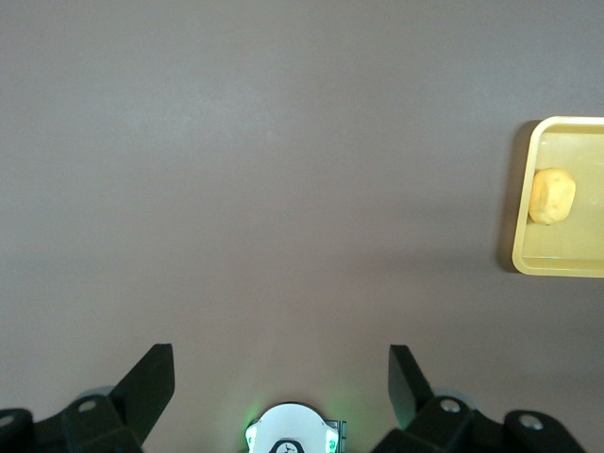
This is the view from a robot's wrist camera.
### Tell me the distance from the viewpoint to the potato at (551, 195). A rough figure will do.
0.57m

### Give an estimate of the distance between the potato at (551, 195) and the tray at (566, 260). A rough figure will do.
0.13m

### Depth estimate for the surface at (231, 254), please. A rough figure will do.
0.66m

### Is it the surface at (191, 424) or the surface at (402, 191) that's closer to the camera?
the surface at (402, 191)

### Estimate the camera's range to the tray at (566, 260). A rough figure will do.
0.62m

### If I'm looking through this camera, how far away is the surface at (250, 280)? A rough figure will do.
0.67m

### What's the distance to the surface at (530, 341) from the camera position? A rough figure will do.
0.66m

